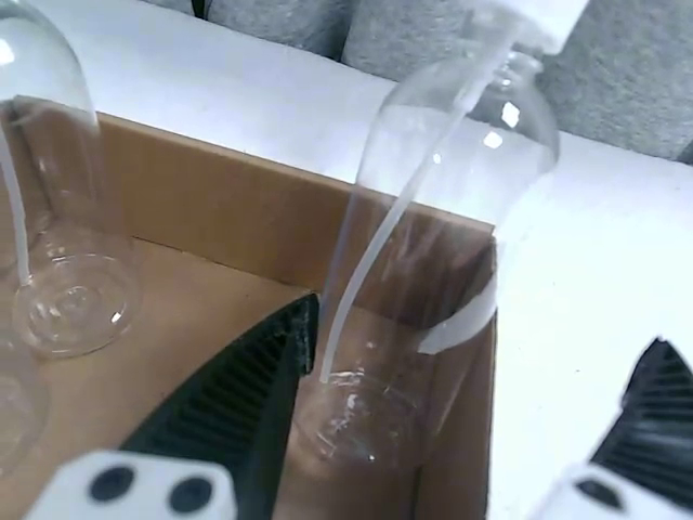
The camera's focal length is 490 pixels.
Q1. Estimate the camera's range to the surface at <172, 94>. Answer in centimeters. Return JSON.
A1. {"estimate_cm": 26.6}

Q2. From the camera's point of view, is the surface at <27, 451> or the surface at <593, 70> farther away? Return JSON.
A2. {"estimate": "surface at <593, 70>"}

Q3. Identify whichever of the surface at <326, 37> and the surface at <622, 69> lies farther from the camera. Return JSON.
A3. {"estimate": "surface at <326, 37>"}

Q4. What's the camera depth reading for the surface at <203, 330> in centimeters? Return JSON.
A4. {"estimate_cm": 18.0}

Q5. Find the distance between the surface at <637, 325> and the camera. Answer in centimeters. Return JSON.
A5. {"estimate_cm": 20.4}

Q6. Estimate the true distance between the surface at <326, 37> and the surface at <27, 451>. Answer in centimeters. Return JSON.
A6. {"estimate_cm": 27.4}

